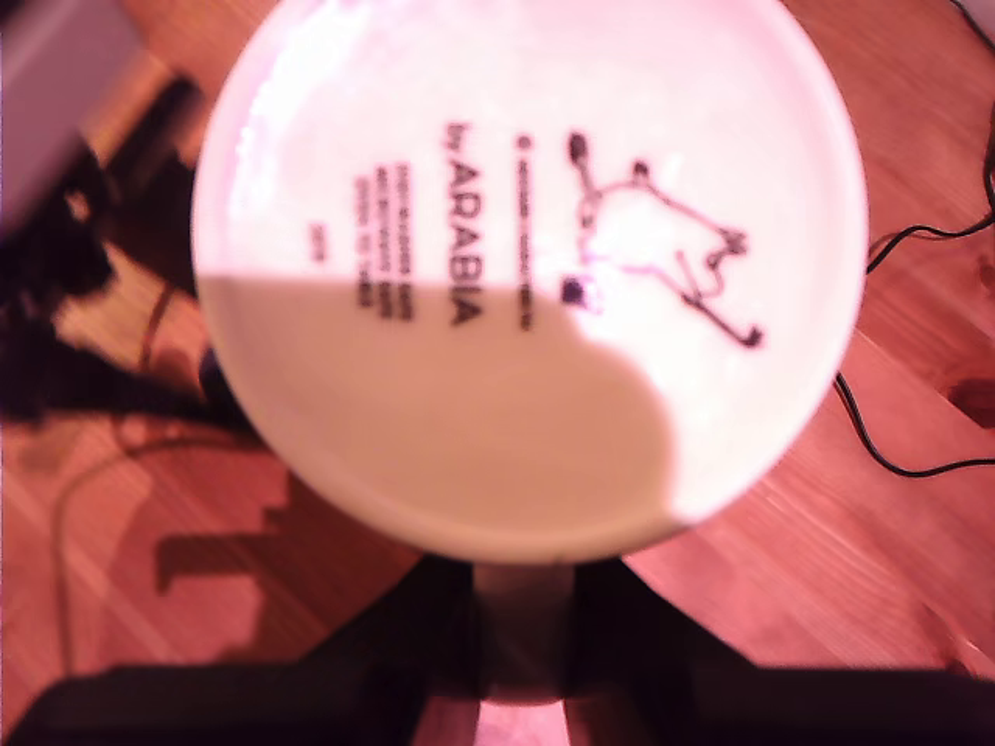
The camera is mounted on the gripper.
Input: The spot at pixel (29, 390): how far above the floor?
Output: 118 millimeters
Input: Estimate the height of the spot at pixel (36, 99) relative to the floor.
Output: 194 millimeters
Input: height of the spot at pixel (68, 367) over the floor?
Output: 115 millimeters
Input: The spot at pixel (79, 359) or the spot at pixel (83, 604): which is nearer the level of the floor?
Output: the spot at pixel (83, 604)
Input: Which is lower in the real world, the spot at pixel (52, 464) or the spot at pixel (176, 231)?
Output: the spot at pixel (52, 464)
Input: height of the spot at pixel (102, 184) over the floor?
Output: 119 millimeters
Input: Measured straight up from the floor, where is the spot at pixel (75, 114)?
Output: 185 millimeters
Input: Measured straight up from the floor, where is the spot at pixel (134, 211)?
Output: 102 millimeters
